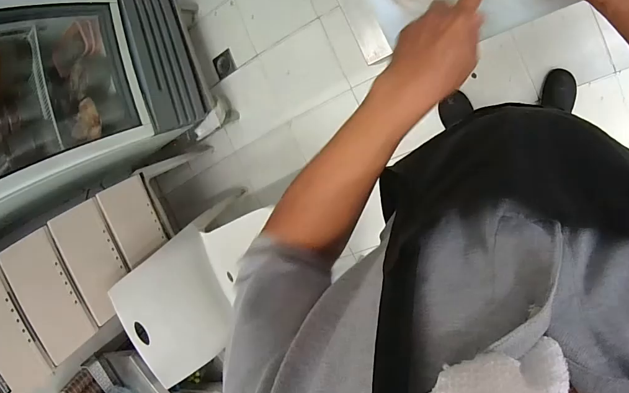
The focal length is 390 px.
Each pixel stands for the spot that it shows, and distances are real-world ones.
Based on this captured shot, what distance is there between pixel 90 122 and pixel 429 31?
3.535ft

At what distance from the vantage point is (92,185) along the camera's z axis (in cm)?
143.0

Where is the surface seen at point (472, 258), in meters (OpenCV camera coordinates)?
(0.082, 0.033, 0.188)

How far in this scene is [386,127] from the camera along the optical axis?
33.0cm

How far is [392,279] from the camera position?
20.9cm

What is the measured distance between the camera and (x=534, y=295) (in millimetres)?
152

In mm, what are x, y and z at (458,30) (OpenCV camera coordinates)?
(120, -149, 299)

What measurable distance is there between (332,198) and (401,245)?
128 mm

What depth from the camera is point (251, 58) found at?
1457mm

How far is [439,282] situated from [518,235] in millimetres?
49

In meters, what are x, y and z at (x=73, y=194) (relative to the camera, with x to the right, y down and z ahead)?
(-1.080, -0.006, 1.447)

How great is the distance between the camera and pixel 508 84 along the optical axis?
109.0 centimetres

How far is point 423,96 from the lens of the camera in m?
0.316

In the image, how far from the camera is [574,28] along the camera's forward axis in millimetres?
952

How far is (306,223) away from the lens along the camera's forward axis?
353 millimetres

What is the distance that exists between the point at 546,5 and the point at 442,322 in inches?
15.52
